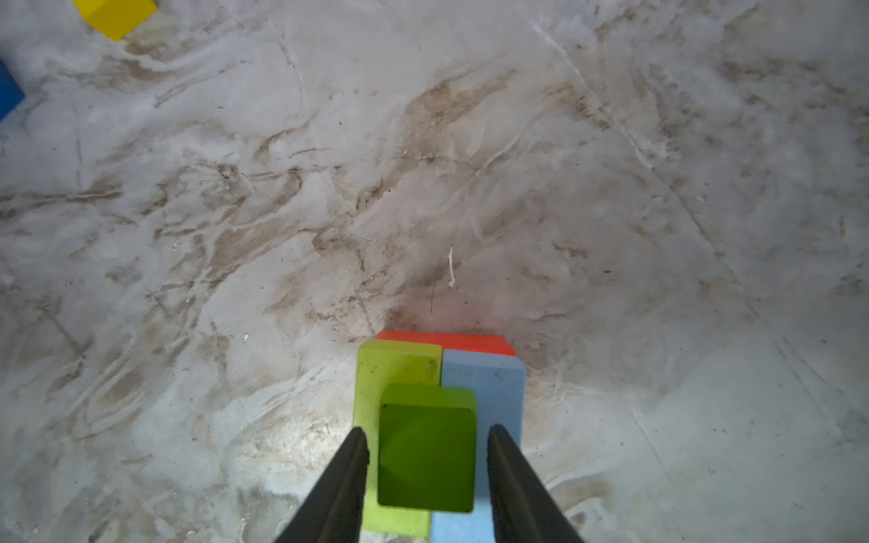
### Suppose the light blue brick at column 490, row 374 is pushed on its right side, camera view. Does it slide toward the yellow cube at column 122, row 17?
yes

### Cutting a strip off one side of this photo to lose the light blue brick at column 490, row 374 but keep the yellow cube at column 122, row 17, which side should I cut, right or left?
right

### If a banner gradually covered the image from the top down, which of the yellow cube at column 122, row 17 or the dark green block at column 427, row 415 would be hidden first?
the yellow cube

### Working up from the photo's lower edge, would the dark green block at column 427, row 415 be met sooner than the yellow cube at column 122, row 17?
yes

